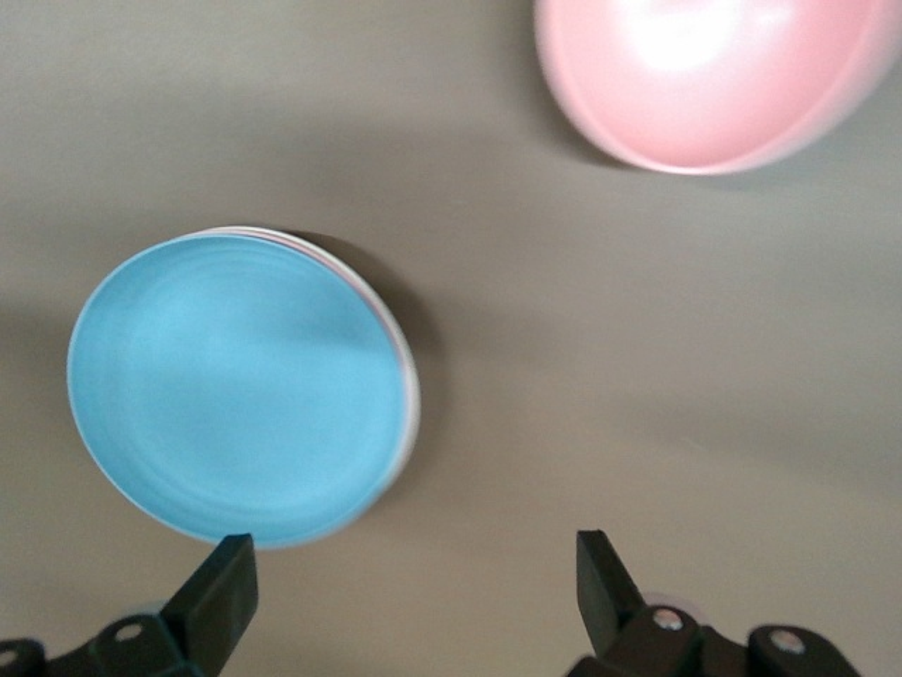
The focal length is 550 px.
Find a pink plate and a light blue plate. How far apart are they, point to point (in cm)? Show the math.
Pink plate: pixel (678, 85), depth ≈ 26.1 cm
Light blue plate: pixel (245, 398), depth ≈ 35.0 cm
Difference in the image plane ≈ 29.1 cm
Depth difference = 35.0 - 26.1 = 8.9 cm
Distance = sqrt(difference in the image plane^2 + depth difference^2) = sqrt(29.1^2 + 8.9^2) = 30.4 cm
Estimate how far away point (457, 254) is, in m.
0.322
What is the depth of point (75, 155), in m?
0.335
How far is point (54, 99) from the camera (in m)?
0.326
